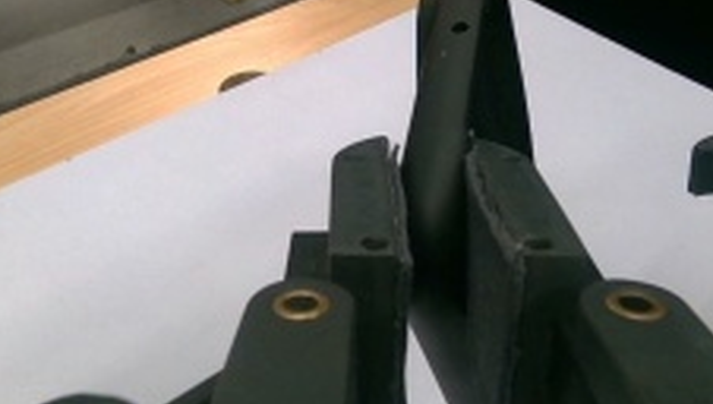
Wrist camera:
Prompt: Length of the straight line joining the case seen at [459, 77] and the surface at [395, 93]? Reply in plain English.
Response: ~374 mm

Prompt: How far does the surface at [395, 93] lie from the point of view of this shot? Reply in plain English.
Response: I'd estimate 484 mm.

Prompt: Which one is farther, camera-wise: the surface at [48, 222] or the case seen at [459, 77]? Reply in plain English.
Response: The surface at [48, 222], it's more distant.

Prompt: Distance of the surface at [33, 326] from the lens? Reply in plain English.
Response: 335 mm from the camera.

